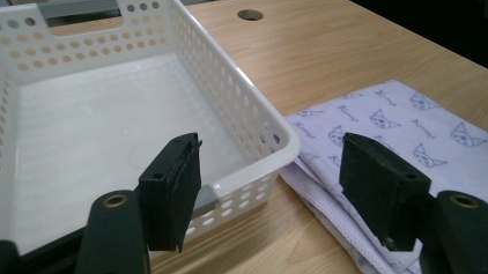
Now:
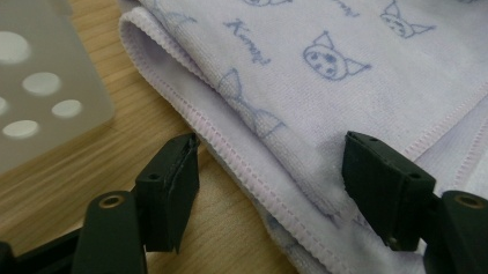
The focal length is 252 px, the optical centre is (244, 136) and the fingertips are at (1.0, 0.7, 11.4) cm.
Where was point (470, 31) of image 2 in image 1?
[470, 166]
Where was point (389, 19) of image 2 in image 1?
[418, 154]
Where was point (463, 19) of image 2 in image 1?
[466, 158]
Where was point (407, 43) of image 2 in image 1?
[430, 170]
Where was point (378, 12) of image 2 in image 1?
[411, 150]
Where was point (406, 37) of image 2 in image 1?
[429, 167]
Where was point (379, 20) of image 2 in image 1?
[412, 155]
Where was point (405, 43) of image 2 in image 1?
[429, 170]
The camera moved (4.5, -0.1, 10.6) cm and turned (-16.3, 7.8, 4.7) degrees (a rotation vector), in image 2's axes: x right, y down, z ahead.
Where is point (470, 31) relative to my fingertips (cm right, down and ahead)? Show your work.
Same point in image 1: (470, 166)
Lens distortion: small
Without the rotation = (470, 166) rotated by (16.3, -7.8, -4.7) degrees = (416, 79)
Disparity in x = 416 - 470 = -54 px
Pixels from centre = 416 - 244 = 172 px
Depth = (focal length · move right - pixels from centre · move ahead) / disparity = (252 · 4.5 - 172 · 10.6) / (-54) = (1134 - 1823.2) / (-54) = -689.2 / (-54) = 12.8 cm
Right of the camera = (x - centre x) · depth / focal length = (470 - 244) · 12.8 / 252 = 11.5 cm
Down from the camera = (y - centre y) · depth / focal length = (31 - 136) · 12.8 / 252 = -5.3 cm
Offset = (right, down, depth) - fingertips = (11.5, -5.3, 12.8) - (1.0, 0.7, 11.4) = (10.5, -6.0, 1.4) cm
Between the fingers? no
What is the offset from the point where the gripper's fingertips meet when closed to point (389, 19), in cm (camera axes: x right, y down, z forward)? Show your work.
Same point in image 1: (418, 154)
Lens distortion: small
Without the rotation = (418, 154) rotated by (16.3, -7.8, -4.7) degrees = (373, 70)
Disparity in y = 70 - 19 = 51 px
Pixels from centre = 70 - 136 = -66 px
Depth = (focal length · move down - pixels from centre · move ahead) / disparity = (252 · (-0.1) - (-66) · 10.6) / 51 = (-25.2 - (-699.6)) / 51 = 674.4 / 51 = 13.2 cm
Right of the camera = (x - centre x) · depth / focal length = (389 - 244) · 13.2 / 252 = 7.6 cm
Down from the camera = (y - centre y) · depth / focal length = (19 - 136) · 13.2 / 252 = -6.1 cm
Offset = (right, down, depth) - fingertips = (7.6, -6.1, 13.2) - (1.0, 0.7, 11.4) = (6.6, -6.8, 1.8) cm
Between the fingers? no
